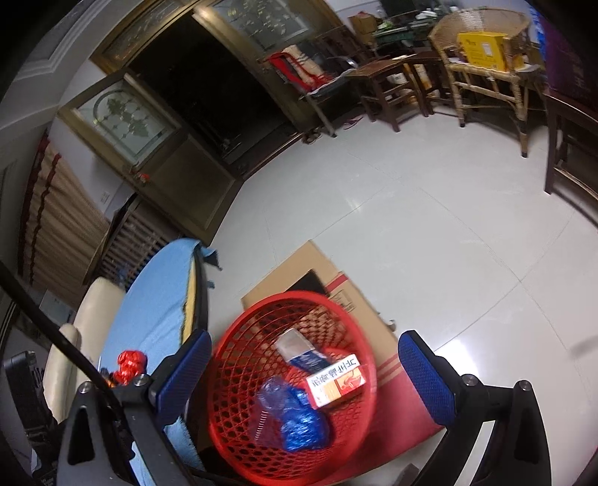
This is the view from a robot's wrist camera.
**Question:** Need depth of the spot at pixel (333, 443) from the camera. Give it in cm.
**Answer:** 25.1 cm

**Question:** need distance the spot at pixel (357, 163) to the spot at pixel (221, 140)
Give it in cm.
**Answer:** 295.9 cm

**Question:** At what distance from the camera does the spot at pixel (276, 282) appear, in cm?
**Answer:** 50.5 cm

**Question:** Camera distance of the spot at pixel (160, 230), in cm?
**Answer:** 192.0 cm

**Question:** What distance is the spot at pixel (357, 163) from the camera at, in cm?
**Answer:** 140.7 cm

